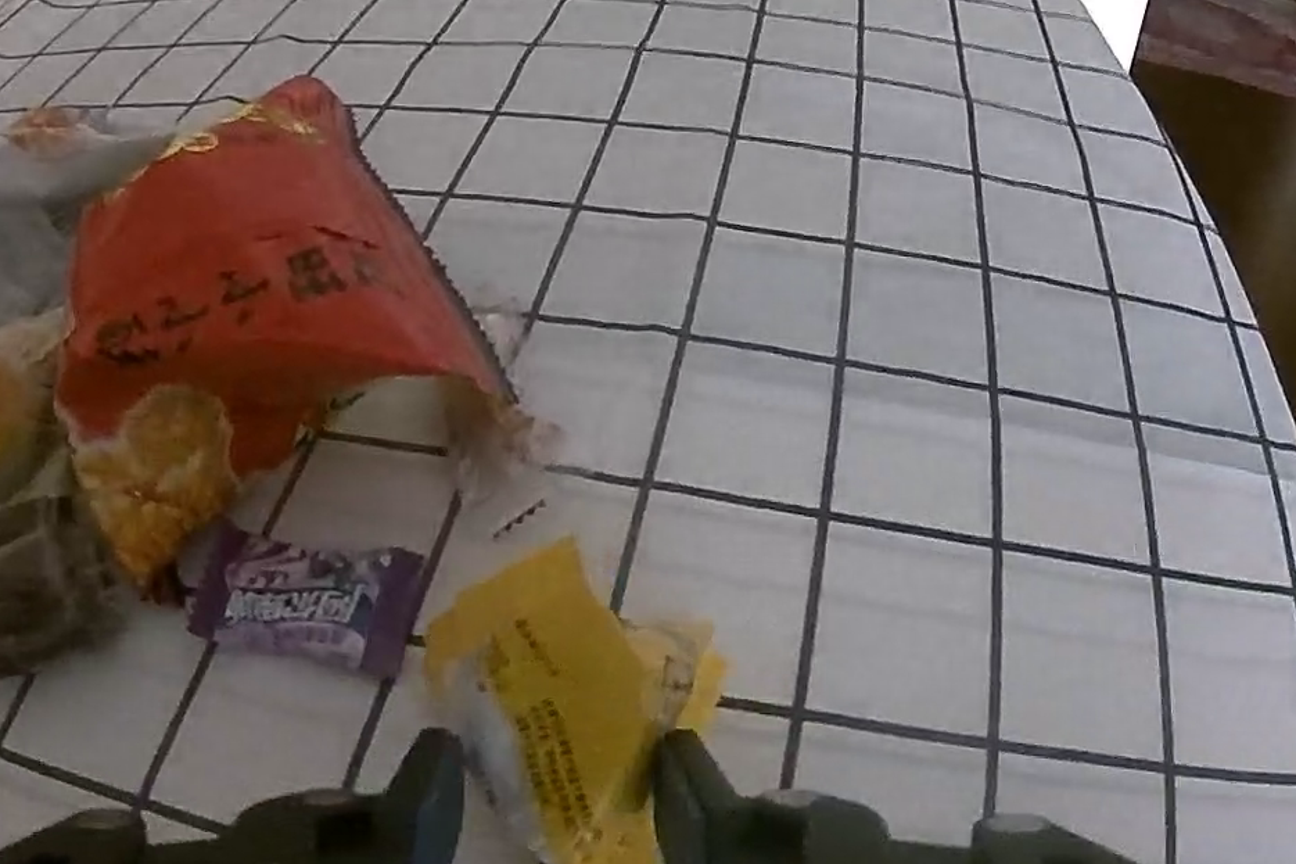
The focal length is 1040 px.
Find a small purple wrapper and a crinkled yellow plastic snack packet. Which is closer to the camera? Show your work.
Small purple wrapper: at (304, 606), depth ≈ 19.4 cm
Crinkled yellow plastic snack packet: at (570, 717), depth ≈ 12.8 cm
Compare the depths: 12.8 < 19.4
Closer to the camera: crinkled yellow plastic snack packet
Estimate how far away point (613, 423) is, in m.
0.229
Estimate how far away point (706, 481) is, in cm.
21.8
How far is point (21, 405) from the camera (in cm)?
20.9
